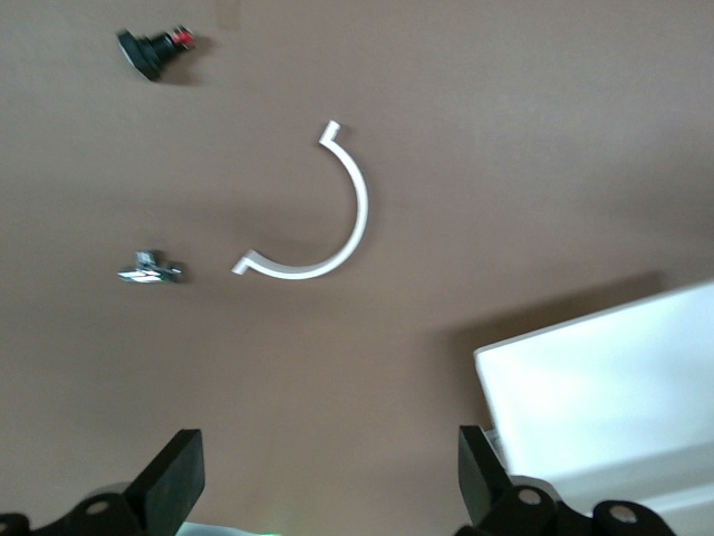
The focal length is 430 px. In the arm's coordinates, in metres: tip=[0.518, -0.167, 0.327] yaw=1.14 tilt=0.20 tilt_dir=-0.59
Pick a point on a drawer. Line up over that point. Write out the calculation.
Drawer: pixel (602, 391)
Going straight down, the gripper lands at: (360, 244)
Gap right in the picture ≈ 0.250 m
Gap up in the picture ≈ -0.139 m
Picture right, in the arm's axes = (cos(yaw), sin(yaw)) = (cos(1.14), sin(1.14)) = (0.418, 0.909)
Picture up, in the arm's axes = (-sin(yaw), cos(yaw)) = (-0.909, 0.418)
Move = gap right · picture right + gap up · picture up = 0.250 · (0.418, 0.909) + (-0.139) · (-0.909, 0.418) = (0.231, 0.169) m
New position = tip + move = (0.518, -0.167) + (0.231, 0.169) = (0.749, 0.002) m
Length of the move = √(0.231² + 0.169²) = 0.286 m
Lined up already (within 0.02 m)? 0.286 ≥ 0.02, so no
